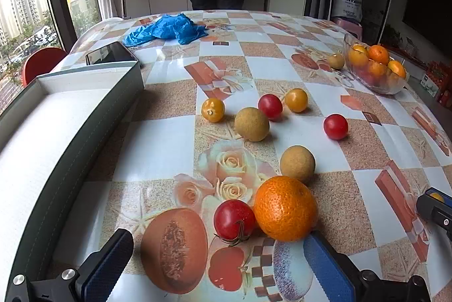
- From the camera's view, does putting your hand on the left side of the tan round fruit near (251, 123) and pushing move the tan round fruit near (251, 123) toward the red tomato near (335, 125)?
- Yes.
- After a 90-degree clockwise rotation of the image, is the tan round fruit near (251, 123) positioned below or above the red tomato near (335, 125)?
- Above.
